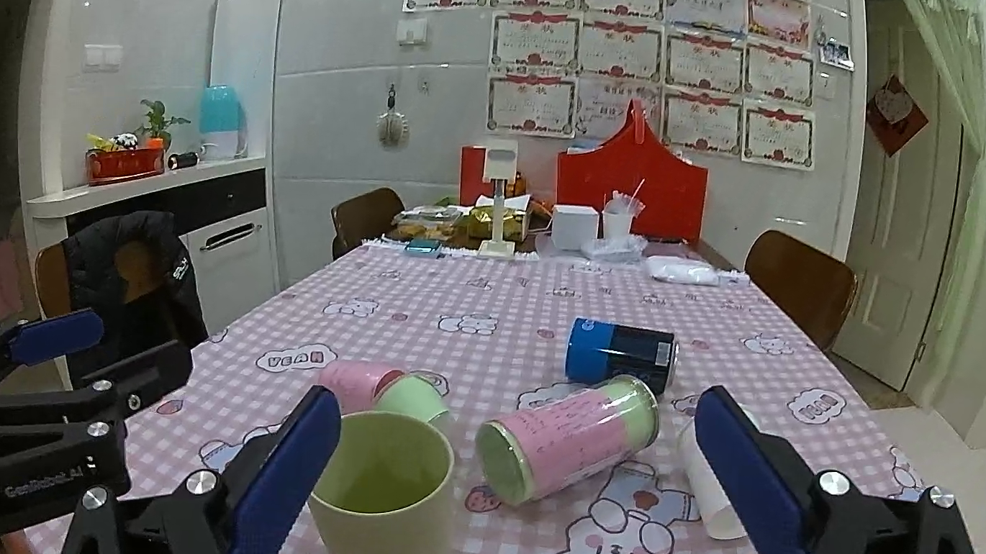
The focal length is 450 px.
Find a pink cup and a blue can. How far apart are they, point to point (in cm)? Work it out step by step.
Pink cup: pixel (351, 380), depth ~ 35.1 cm
Blue can: pixel (603, 350), depth ~ 44.2 cm
Offset across the image ~ 22.8 cm
Depth offset = 44.2 - 35.1 = 9.1 cm
Straight-line distance = sqrt(offset across the image**2 + depth offset**2) = sqrt(22.8**2 + 9.1**2) = 24.5 cm
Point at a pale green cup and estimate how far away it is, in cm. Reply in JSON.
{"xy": [383, 493], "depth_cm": 24.7}
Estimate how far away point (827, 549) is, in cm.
4.8
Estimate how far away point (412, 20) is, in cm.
129.5
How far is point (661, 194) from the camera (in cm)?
115.9
